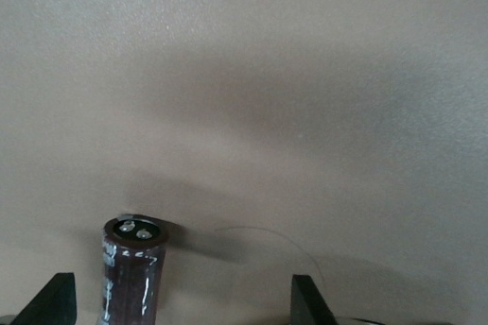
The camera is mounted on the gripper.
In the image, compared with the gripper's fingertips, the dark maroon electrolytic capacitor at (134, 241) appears higher.
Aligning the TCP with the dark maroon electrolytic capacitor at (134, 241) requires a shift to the left.
